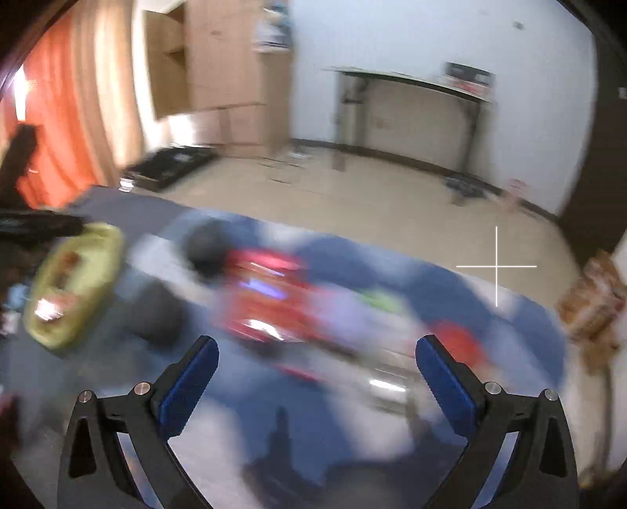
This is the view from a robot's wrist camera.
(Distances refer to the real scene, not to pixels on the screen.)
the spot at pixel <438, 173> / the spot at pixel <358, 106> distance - 0.8 metres.
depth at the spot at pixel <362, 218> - 1.3 metres.
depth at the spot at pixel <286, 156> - 1.8 metres.
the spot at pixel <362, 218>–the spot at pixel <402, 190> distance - 0.5 metres.
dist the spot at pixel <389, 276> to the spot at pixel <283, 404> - 0.2 metres.
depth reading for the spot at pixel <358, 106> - 1.6 metres.
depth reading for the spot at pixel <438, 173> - 1.7 metres.
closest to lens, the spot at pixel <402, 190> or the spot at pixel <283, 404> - The spot at pixel <283, 404>.
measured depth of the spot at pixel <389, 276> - 0.3 metres.
